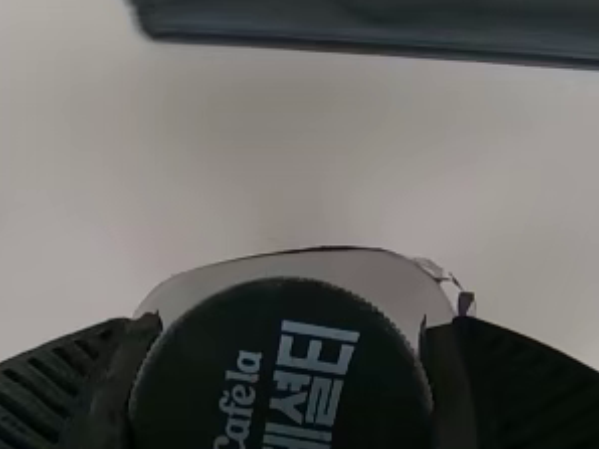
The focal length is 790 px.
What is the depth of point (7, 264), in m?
0.366
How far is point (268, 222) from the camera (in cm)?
36.7
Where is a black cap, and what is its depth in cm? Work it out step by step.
Pixel: (278, 405)
Endpoints: (133, 446), (429, 419)
Size in the image = √((429 - 133)² + (446 - 419)²) = 297 px
True size ≈ 3.5 cm
Distance = focal length · true size / size in the image = 790 · 3.5 / 297 = 9.3 cm
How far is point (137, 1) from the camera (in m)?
0.370
